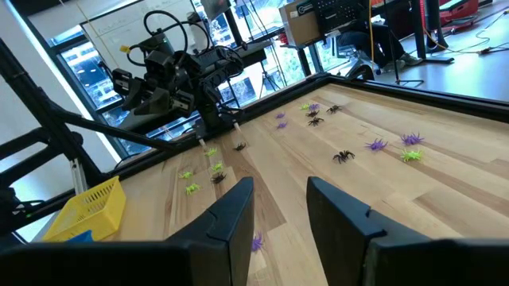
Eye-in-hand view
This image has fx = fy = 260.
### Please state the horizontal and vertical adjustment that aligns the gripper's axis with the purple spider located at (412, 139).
Right 221 mm, down 75 mm.

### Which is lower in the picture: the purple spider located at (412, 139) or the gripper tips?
The gripper tips.

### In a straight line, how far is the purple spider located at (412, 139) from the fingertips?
About 356 mm.

